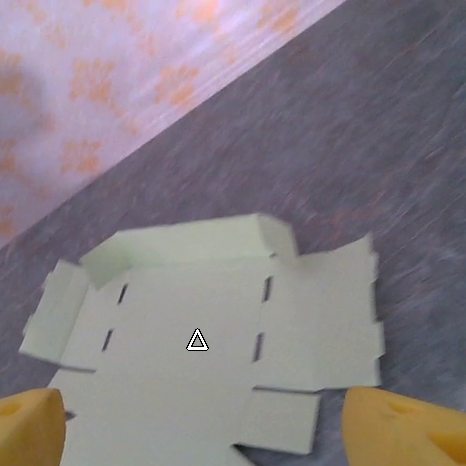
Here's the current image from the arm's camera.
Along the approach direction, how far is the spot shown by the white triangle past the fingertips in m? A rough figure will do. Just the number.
0.19
